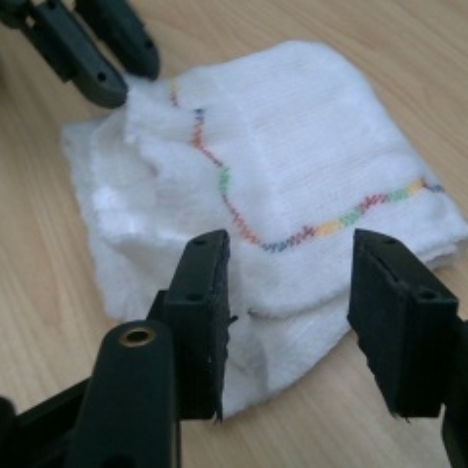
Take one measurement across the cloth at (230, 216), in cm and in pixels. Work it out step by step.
Physical size ≈ 13.9 cm
Opposite edges: (106, 307), (381, 107)
Size in the image = sqrt((381 - 106)^2 + (307 - 107)^2) = 340 px
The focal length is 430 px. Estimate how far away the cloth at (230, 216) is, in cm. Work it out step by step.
Distance from the camera = focal length * physical size / size in the image = 430 * 13.9 / 340 = 17.6 cm
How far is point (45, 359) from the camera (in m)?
0.15
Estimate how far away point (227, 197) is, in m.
0.16
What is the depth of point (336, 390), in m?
0.15
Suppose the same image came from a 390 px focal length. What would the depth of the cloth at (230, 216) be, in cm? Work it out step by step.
Distance from the camera = focal length * physical size / size in the image = 390 * 13.9 / 340 = 15.9 cm
